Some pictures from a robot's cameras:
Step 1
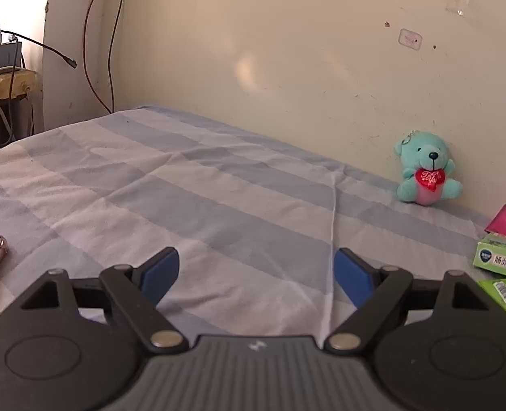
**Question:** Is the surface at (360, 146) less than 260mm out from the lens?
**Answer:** no

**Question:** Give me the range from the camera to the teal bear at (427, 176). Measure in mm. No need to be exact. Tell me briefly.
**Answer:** Maybe 349mm.

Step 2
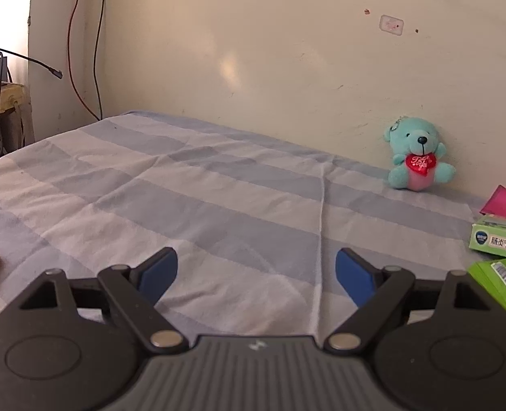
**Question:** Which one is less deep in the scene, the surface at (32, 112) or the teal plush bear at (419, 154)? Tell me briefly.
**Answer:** Pretty sure it's the teal plush bear at (419, 154).

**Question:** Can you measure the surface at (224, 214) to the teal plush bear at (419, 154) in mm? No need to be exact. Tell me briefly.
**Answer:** About 266mm apart.

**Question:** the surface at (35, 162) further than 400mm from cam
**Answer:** no

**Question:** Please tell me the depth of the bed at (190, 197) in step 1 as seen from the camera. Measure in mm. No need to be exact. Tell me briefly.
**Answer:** That's 274mm.

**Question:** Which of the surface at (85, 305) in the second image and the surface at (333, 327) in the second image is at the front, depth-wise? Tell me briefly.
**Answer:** It looks like the surface at (85, 305) in the second image is nearer.

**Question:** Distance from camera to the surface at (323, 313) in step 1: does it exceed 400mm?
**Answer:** no

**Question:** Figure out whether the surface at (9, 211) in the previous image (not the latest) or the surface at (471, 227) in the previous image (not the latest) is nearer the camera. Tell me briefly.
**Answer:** The surface at (9, 211) in the previous image (not the latest) is the nearer one.

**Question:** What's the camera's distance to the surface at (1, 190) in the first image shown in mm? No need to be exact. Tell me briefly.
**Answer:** Maybe 211mm.

